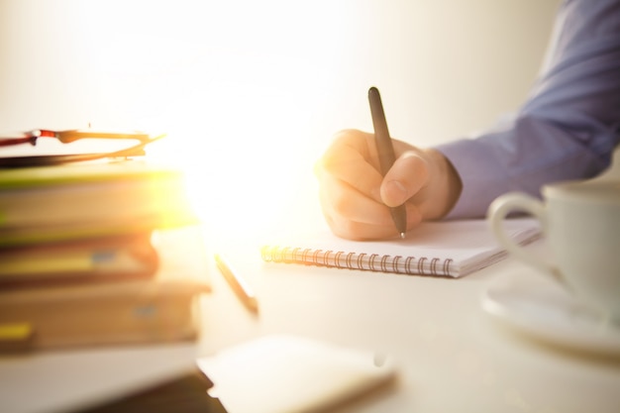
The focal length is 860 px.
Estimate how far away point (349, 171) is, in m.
0.72
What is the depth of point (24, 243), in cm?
43.0
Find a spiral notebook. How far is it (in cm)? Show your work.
Position in the image: (407, 252)
Edges: (260, 254), (538, 236)
Size in pixels = sqrt((538 - 260)**2 + (254 - 236)**2) = 279 px
True size ~ 20.5 cm
Distance = focal length * true size / size in pixels = 860 * 20.5 / 279 = 63.2 cm
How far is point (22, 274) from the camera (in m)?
0.43
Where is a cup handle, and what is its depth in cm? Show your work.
Position in the image: (510, 242)
Edges: (502, 195), (563, 282)
Size in pixels = sqrt((563 - 502)**2 + (282 - 195)**2) = 106 px
True size ~ 6.3 cm
Distance = focal length * true size / size in pixels = 860 * 6.3 / 106 = 51.1 cm
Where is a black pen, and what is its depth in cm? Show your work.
Position in the image: (386, 154)
Edges: (372, 86), (404, 237)
Size in pixels = sqrt((404 - 372)**2 + (237 - 86)**2) = 154 px
True size ~ 12.5 cm
Distance = focal length * true size / size in pixels = 860 * 12.5 / 154 = 69.8 cm
